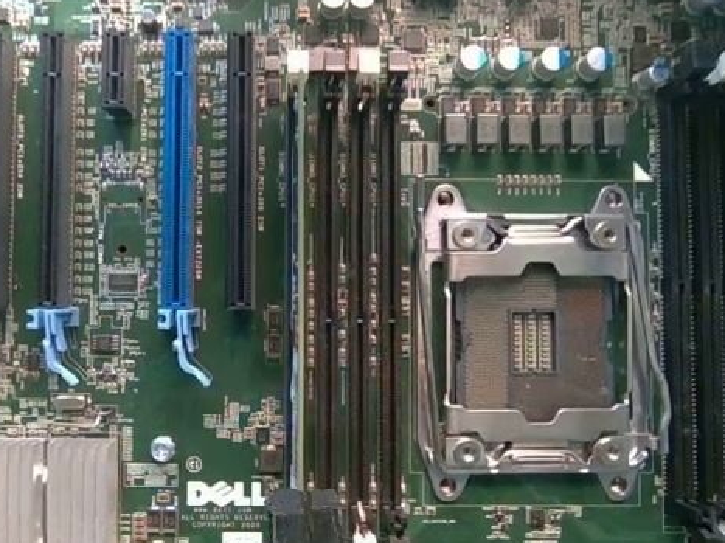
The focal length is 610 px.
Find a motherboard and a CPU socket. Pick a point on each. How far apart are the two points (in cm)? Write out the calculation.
Motherboard: at (225, 217), depth ≈ 20.4 cm
CPU socket: at (533, 343), depth ≈ 20.0 cm
Offset across the image ≈ 10.9 cm
Depth offset = 20.4 − 20.0 = 0.4 cm
Straight-line distance = √(offset across the image² + depth offset²) = √(10.9² + 0.4²) = 10.9 cm
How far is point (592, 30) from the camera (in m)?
0.21
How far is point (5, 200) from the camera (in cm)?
20.0
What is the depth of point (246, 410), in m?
0.20
